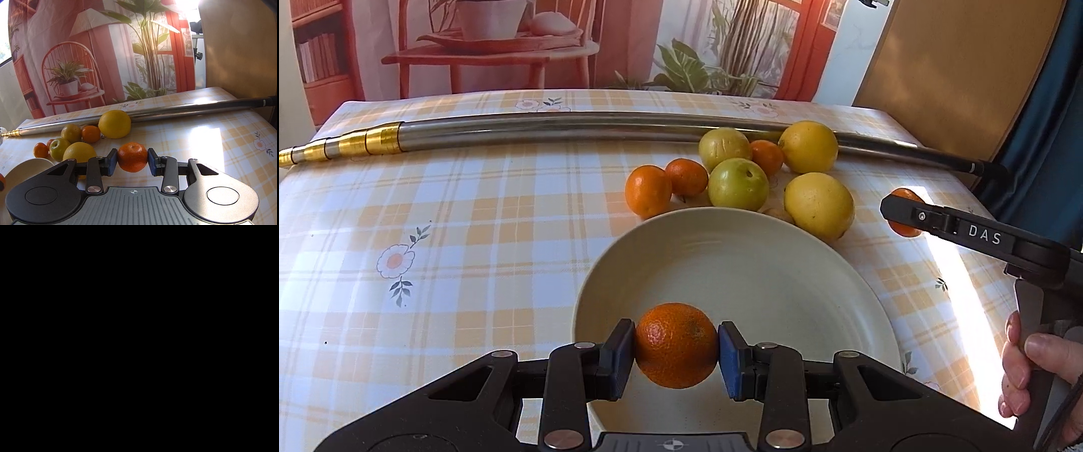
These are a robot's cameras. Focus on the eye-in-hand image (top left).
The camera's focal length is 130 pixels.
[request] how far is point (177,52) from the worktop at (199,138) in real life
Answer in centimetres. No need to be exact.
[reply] Roughly 50 centimetres.
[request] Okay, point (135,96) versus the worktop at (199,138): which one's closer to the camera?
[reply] The worktop at (199,138).
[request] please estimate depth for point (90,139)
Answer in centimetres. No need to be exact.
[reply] Roughly 24 centimetres.
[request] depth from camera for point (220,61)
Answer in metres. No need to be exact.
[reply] Roughly 0.35 metres.
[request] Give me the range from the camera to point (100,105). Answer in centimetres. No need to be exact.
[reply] Roughly 75 centimetres.
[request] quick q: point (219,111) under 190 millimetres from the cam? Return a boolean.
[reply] False
